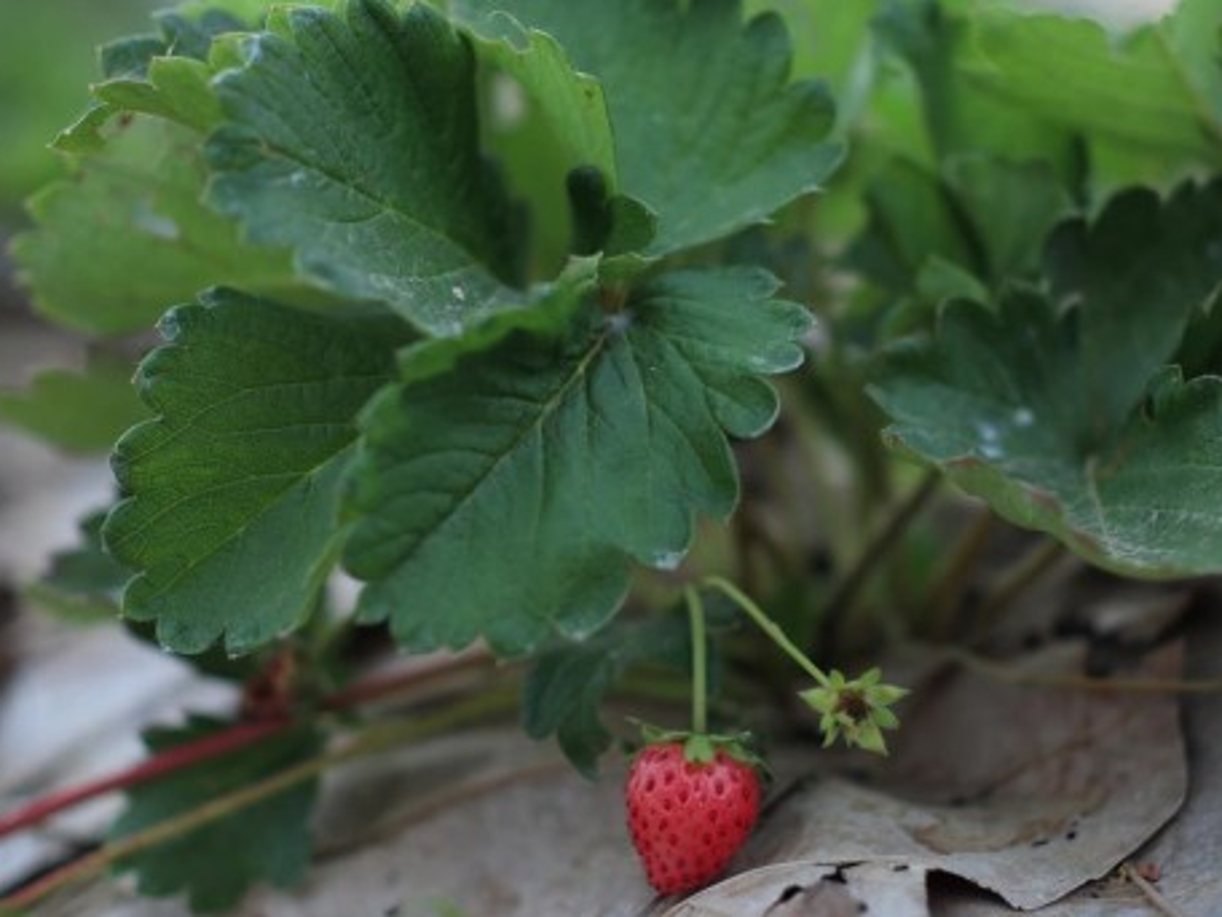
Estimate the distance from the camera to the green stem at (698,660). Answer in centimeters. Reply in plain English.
Maybe 33.0cm.
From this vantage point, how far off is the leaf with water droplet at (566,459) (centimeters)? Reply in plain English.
31.6cm.
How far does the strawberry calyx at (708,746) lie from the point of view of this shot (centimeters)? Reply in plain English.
That's 32.4cm.
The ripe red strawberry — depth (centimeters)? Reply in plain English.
The depth is 32.0cm.
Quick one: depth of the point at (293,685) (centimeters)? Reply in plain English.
Close to 38.5cm.
